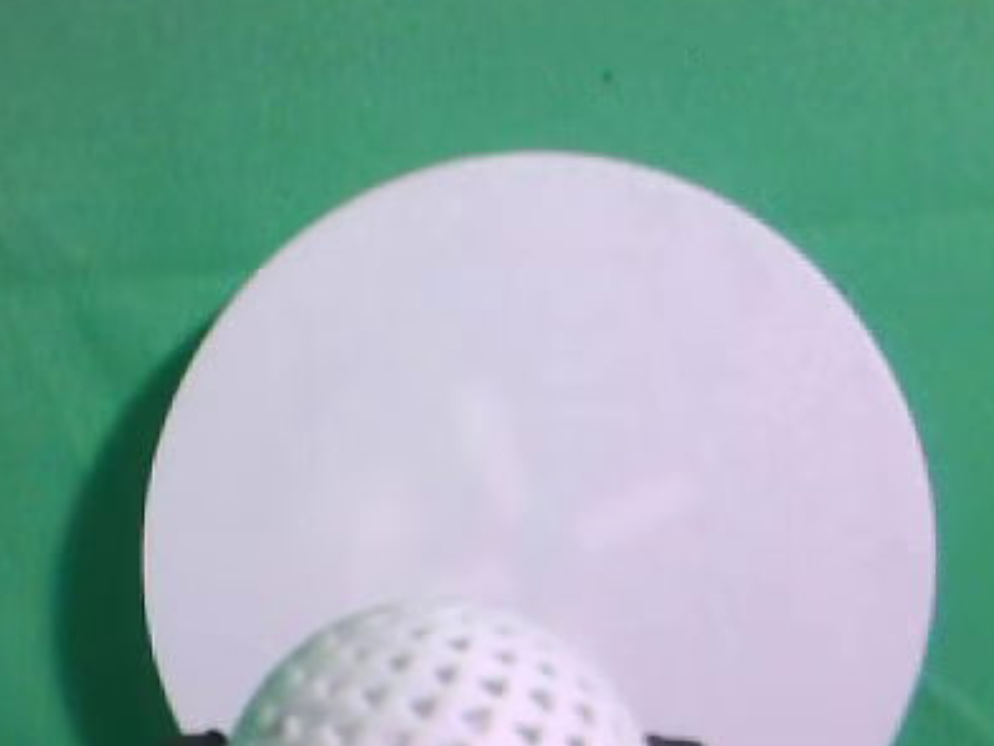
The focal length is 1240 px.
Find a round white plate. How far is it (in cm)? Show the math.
Position in the image: (548, 386)
Edges: (175, 399), (935, 553)
Span in the image = √((935 - 175)² + (553 - 399)²) = 775 px
Physical span ≈ 12.0 cm
Distance = focal length · physical span / span in the image = 1240 · 12.0 / 775 = 19.2 cm
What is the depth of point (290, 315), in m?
0.196
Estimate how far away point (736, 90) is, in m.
0.200
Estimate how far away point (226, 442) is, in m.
0.196
